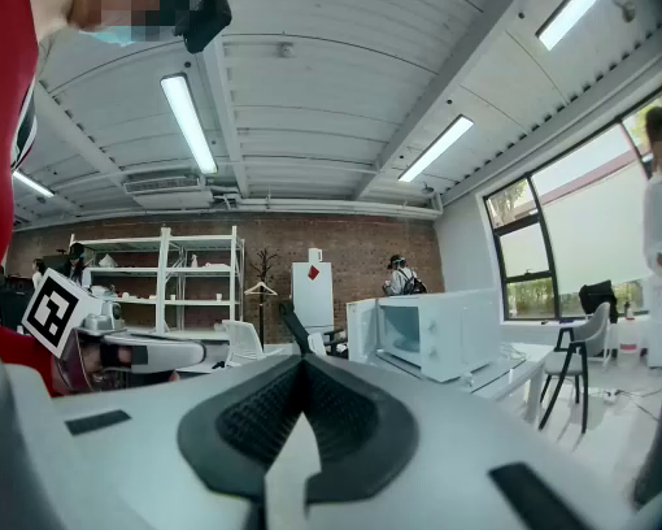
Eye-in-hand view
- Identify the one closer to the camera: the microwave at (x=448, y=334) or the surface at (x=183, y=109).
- The microwave at (x=448, y=334)
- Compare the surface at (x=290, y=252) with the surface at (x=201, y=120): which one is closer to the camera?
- The surface at (x=201, y=120)
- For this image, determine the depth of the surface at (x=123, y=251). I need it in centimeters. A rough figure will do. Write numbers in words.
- Two hundred twenty-nine centimetres
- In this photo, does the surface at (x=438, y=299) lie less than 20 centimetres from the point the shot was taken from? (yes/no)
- No
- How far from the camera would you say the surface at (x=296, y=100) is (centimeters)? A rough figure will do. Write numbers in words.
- One hundred fifty-three centimetres
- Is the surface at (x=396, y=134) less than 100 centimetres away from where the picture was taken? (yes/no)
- No
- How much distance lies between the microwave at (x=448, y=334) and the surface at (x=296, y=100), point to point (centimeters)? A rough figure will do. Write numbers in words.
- Two hundred fourteen centimetres
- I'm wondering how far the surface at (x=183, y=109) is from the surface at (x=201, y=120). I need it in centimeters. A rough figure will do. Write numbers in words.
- Fifty-nine centimetres
